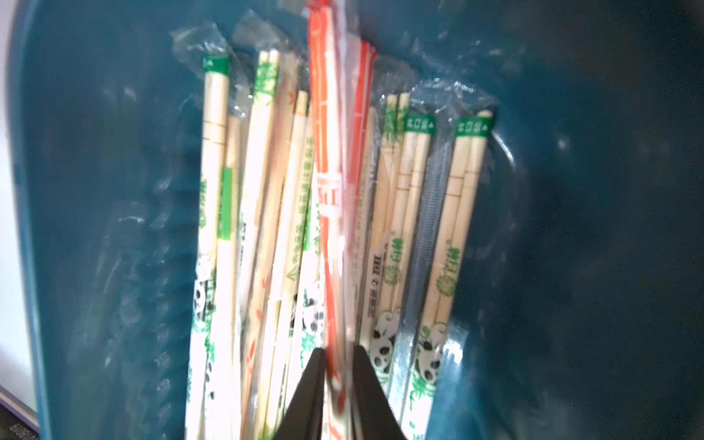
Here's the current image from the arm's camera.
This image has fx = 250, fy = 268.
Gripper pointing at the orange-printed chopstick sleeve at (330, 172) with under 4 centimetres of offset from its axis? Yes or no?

No.

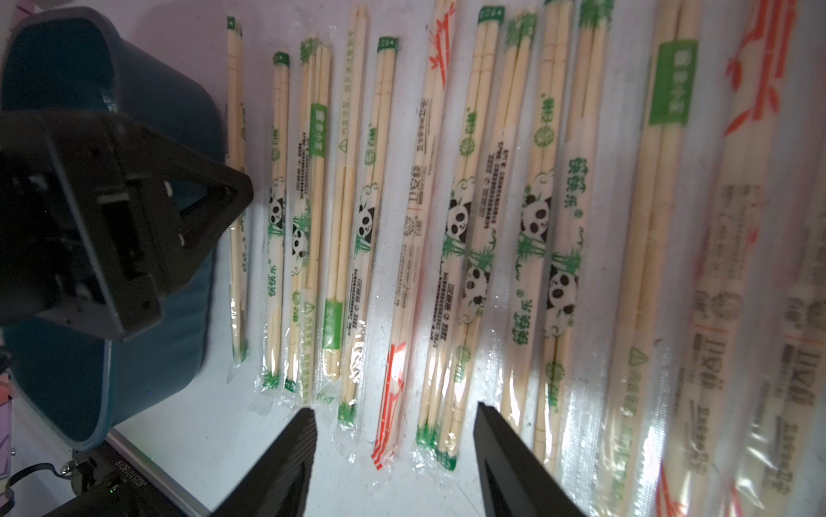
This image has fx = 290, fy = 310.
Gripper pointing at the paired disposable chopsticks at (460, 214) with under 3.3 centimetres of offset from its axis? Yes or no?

No.

